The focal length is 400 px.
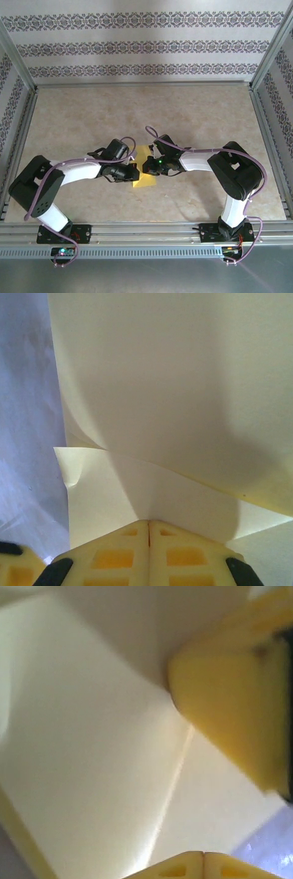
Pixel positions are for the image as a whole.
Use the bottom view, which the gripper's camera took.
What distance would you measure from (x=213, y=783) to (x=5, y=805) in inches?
2.29

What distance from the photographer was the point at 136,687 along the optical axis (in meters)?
0.097

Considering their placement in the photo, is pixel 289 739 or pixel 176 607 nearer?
pixel 289 739

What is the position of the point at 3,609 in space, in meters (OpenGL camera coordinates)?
(-0.027, 0.023, -0.078)

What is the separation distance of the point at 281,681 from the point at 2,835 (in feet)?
0.218

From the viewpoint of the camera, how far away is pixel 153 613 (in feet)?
0.309

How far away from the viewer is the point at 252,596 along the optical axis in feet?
0.354

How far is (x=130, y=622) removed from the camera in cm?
9.2

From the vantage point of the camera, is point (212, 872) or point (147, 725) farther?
point (147, 725)

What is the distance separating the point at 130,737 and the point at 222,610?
0.138 feet

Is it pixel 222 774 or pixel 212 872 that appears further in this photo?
pixel 222 774

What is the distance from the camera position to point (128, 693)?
0.096m

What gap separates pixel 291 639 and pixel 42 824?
67mm

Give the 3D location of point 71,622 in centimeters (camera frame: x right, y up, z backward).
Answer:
(-1.5, 2.3, -8.5)

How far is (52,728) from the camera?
0.089 meters

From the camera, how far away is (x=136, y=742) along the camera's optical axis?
0.100 metres

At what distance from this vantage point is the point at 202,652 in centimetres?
8.5

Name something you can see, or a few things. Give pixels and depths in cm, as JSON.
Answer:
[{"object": "sheet", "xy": [76, 745], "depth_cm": 9.3}]
